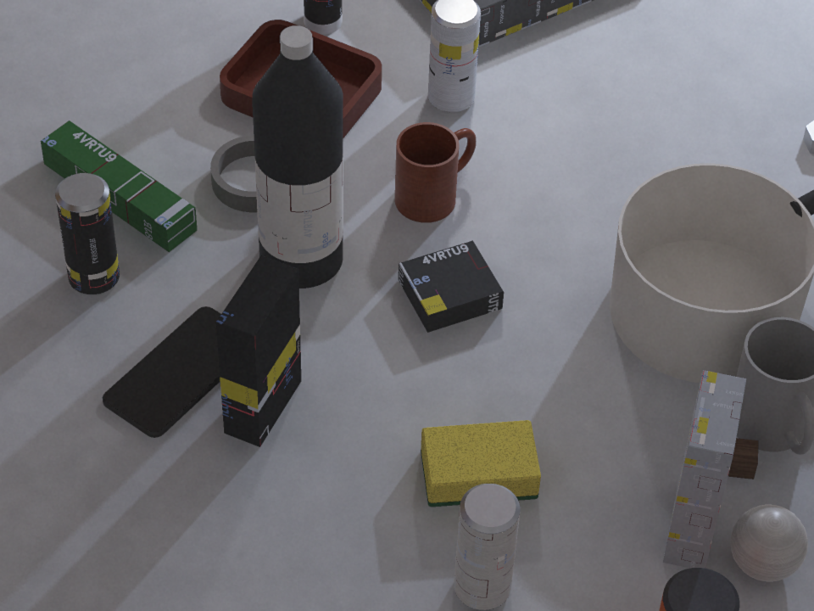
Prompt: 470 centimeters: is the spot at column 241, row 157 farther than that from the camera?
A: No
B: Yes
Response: A

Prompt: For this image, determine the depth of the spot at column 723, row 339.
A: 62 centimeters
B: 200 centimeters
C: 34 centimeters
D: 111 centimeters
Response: B

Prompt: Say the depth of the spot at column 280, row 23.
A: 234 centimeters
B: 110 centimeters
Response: A

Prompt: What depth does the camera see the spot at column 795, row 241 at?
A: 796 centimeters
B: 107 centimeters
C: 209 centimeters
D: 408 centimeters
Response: C

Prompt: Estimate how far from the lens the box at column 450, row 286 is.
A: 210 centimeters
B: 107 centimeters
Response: A

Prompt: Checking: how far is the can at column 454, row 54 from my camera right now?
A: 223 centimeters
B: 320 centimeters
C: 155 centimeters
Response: A

